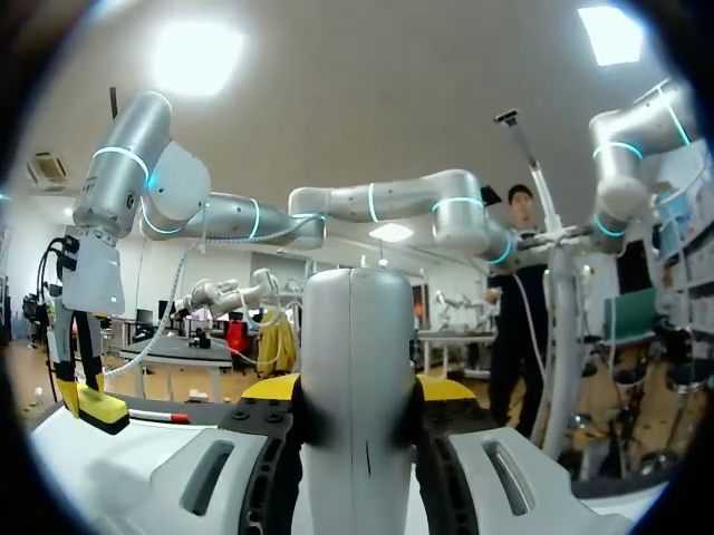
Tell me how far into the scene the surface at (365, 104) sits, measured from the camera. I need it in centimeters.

159.9 cm.

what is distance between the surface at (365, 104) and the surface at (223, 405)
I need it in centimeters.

213.4 cm.

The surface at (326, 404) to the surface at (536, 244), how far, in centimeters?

81.5 cm.

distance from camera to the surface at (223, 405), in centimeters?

42.9 cm.

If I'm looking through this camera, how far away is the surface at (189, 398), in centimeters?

176.7 cm.

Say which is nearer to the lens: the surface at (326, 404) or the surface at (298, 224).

The surface at (326, 404).

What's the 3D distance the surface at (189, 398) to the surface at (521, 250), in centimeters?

298.6 cm.

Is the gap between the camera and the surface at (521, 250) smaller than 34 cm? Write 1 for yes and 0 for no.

0

